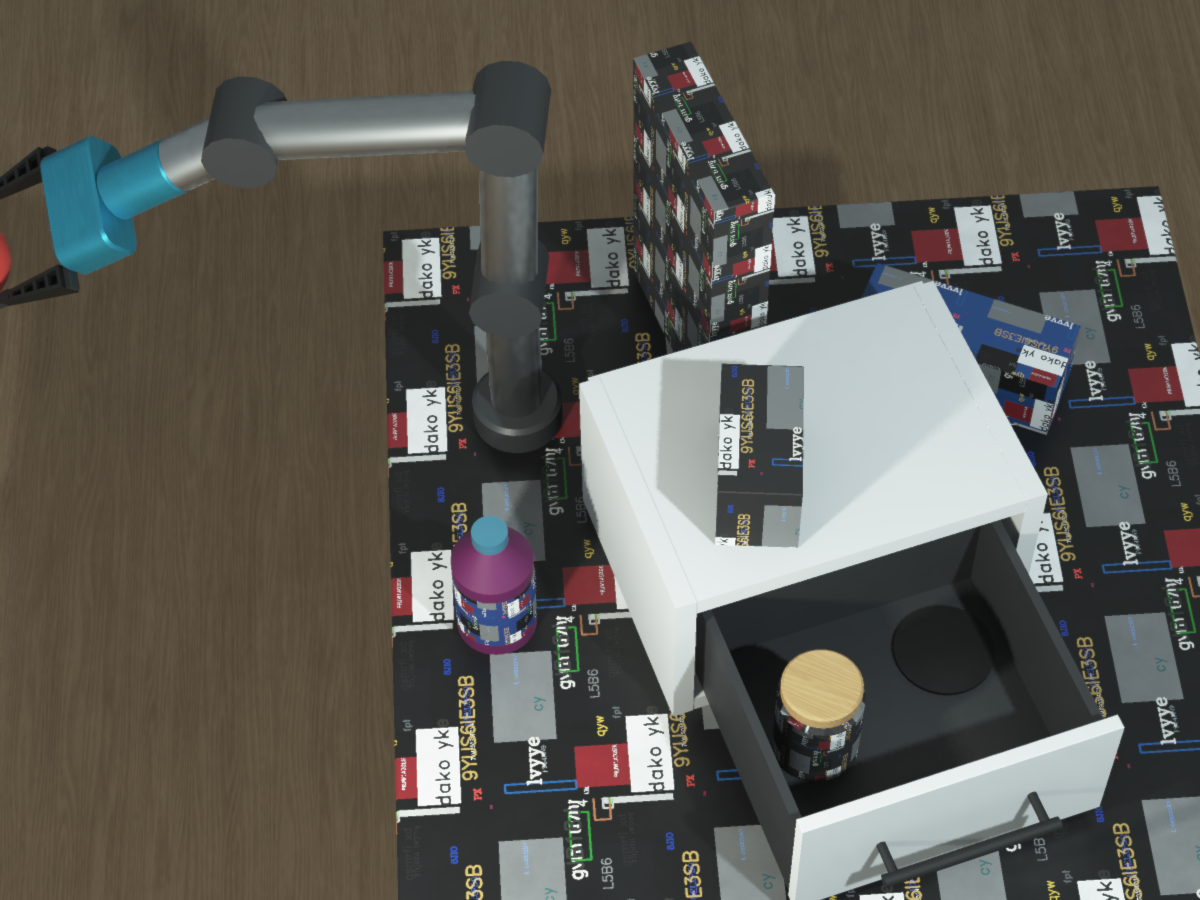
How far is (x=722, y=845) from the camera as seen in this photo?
2138mm

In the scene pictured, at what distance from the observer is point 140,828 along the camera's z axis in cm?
308.5

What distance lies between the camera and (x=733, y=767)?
2.18m

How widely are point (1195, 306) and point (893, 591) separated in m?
1.42

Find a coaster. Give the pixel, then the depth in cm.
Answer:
[944, 650], 221.0 cm

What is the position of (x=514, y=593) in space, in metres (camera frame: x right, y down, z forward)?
(-0.071, 0.118, 2.170)

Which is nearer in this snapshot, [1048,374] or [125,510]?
[1048,374]

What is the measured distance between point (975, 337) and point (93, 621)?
53.51 inches

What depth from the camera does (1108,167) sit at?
3.64 m

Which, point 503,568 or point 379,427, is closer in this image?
point 503,568

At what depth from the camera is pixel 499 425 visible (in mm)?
2334

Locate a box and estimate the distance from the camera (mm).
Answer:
[696,205], 2182 mm

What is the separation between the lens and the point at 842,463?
2.14 meters

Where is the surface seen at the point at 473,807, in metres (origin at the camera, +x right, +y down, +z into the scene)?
(-0.104, 0.294, 2.160)

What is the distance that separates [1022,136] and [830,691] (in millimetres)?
1765

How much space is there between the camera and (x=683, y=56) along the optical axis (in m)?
2.23

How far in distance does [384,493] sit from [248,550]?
187 millimetres

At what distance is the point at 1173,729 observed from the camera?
2.19m

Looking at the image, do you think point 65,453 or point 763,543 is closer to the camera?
point 763,543
